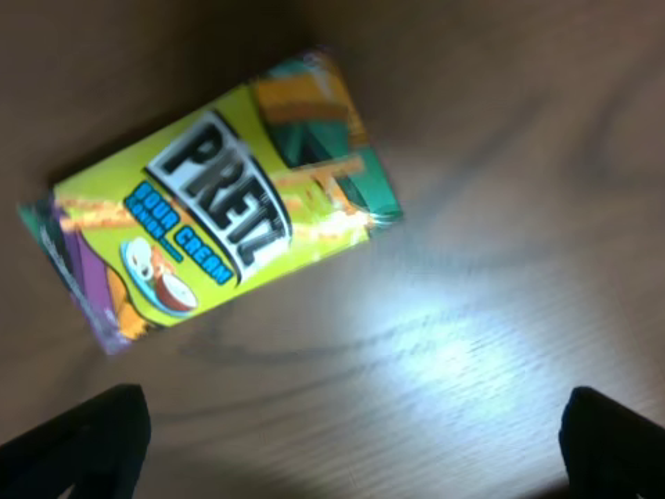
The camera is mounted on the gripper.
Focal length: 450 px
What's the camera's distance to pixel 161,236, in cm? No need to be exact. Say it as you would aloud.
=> Nineteen centimetres
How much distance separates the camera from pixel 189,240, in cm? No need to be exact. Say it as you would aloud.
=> Nineteen centimetres
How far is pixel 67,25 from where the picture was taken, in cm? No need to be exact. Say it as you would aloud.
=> Twenty centimetres
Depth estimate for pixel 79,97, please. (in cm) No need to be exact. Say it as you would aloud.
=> Twenty-one centimetres
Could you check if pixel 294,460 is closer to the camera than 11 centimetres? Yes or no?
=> No
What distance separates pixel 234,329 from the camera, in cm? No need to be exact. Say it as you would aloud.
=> Twenty-three centimetres
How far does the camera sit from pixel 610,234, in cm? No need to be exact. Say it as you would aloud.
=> Twenty-one centimetres
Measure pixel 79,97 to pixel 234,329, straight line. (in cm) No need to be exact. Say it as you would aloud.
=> Thirteen centimetres
